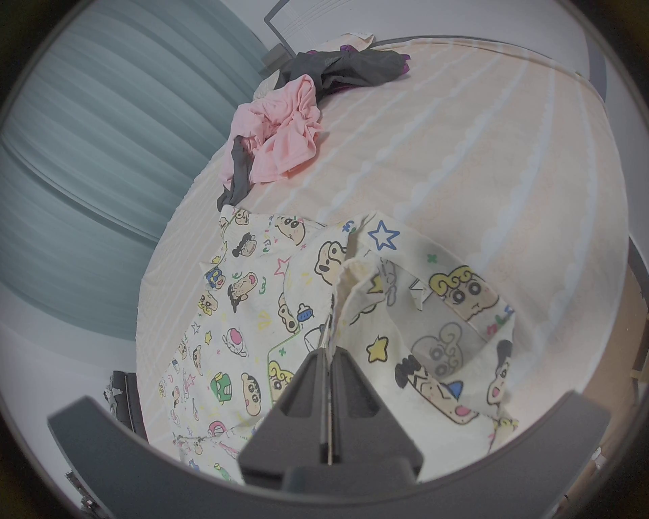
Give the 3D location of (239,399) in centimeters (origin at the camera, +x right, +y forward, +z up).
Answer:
(-10.7, 17.2, -17.9)

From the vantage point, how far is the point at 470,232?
0.392 ft

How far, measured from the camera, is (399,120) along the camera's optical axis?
201 millimetres

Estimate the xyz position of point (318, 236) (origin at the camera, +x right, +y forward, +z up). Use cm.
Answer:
(-0.5, 16.8, 2.3)

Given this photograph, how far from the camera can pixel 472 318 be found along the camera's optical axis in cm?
9.7

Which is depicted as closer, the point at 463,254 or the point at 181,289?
the point at 463,254

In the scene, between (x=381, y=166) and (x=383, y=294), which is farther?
(x=381, y=166)

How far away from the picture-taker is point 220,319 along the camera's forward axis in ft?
0.78

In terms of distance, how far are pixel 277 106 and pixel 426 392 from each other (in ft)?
1.67

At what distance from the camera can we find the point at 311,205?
222mm

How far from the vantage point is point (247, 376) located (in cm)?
18.2

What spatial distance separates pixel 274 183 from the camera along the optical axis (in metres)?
0.29

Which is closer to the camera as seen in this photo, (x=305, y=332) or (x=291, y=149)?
(x=305, y=332)

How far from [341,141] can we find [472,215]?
21.9cm

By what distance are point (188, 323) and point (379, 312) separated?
0.37m

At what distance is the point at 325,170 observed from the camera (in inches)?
9.21

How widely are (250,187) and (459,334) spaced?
403 mm

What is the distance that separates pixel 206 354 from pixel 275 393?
0.17 meters

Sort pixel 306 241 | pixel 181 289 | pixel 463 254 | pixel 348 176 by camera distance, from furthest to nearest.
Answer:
pixel 181 289 → pixel 348 176 → pixel 306 241 → pixel 463 254

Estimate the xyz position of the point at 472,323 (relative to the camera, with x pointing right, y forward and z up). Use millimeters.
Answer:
(105, 96, -45)

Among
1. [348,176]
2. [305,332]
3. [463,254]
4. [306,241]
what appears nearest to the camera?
[463,254]

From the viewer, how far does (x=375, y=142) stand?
8.17 inches

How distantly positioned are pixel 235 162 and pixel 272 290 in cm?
29.5
